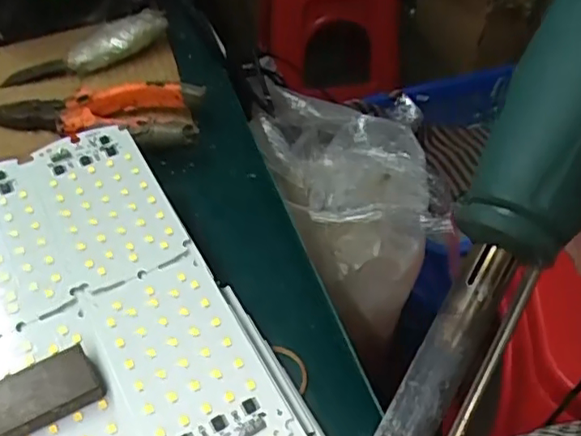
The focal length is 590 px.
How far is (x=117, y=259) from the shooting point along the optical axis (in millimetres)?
253

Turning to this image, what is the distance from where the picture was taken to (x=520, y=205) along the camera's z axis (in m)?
0.143

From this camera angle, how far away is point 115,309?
0.239 meters

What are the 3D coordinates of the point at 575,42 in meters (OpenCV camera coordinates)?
(0.072, -0.044, 0.149)

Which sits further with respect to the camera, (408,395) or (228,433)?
(228,433)

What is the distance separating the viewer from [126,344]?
230 mm

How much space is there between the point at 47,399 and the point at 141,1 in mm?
338

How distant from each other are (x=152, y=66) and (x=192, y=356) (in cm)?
25.5

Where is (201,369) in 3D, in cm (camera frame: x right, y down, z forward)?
(-3.4, 5.7, 22.5)

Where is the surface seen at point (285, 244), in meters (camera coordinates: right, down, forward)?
(-0.002, 0.014, 0.308)

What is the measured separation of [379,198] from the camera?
591mm

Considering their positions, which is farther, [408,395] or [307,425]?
[307,425]

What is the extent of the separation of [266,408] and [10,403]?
88 millimetres

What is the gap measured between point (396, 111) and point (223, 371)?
425mm

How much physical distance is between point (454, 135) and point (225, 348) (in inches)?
36.81

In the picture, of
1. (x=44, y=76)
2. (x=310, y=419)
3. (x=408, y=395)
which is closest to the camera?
(x=408, y=395)

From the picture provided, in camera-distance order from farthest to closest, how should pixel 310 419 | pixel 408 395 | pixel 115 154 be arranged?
pixel 115 154 > pixel 310 419 > pixel 408 395

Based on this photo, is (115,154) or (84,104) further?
(84,104)

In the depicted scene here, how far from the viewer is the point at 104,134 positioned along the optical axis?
0.294m

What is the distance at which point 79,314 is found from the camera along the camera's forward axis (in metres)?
0.238

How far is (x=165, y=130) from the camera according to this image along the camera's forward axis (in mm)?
340

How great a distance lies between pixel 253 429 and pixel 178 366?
37mm

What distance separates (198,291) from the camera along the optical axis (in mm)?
246
